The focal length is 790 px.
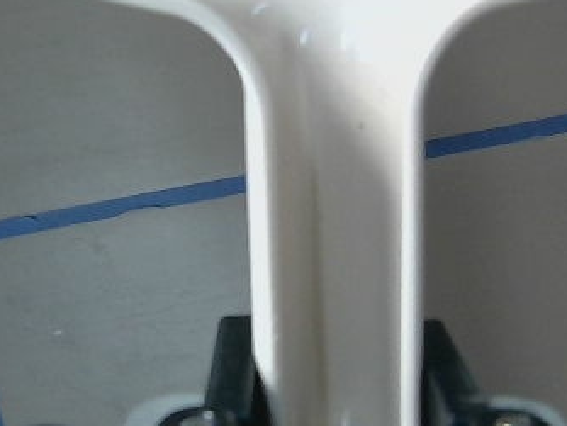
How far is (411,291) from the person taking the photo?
143 millimetres

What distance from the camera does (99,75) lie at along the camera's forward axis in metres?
0.38

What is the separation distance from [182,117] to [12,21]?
93 millimetres

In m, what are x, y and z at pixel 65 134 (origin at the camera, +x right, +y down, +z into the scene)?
(-0.109, -0.039, 0.389)

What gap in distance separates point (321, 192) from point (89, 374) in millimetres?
316

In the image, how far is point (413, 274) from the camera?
144mm

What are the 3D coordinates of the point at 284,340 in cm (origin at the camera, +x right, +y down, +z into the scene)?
(0.0, 2.2, 13.9)

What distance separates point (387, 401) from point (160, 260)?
0.923 ft

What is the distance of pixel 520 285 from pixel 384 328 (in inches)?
11.89

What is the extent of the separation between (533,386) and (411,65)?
33.5cm

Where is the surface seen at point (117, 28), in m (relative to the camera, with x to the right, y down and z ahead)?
(-0.080, -0.090, 0.376)

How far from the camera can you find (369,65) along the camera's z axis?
146 millimetres

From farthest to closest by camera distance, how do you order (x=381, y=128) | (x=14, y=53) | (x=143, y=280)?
(x=143, y=280) → (x=14, y=53) → (x=381, y=128)

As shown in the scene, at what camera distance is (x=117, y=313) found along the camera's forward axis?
0.42 meters

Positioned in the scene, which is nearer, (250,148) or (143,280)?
(250,148)

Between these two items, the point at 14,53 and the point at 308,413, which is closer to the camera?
the point at 308,413

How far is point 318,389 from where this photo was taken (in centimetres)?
14.5

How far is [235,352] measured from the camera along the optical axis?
0.14 metres

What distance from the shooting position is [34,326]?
1.370 ft

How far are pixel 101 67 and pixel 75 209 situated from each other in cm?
7.4

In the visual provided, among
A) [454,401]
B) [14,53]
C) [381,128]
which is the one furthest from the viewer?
[14,53]

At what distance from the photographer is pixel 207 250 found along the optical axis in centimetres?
41.0

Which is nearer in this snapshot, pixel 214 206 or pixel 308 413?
pixel 308 413
